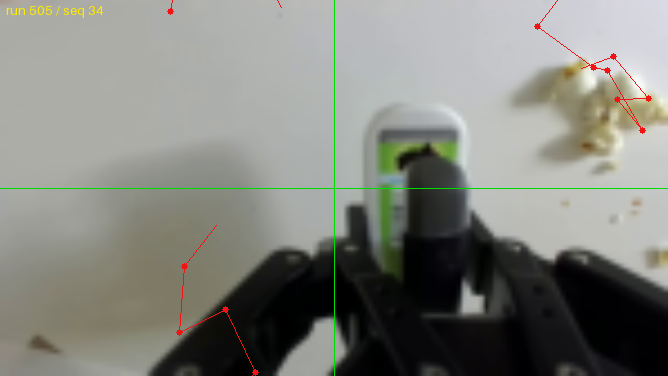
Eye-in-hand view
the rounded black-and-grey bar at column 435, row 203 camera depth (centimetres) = 12
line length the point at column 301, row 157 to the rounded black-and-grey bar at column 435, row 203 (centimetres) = 11
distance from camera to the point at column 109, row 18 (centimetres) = 21
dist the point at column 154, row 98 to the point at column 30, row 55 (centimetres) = 7
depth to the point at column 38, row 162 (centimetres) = 23
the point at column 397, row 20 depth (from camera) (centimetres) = 20
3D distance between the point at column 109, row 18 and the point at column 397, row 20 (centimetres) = 16
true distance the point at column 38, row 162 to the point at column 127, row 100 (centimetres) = 7
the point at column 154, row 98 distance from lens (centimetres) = 22
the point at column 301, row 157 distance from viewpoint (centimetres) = 22
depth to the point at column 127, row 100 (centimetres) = 22
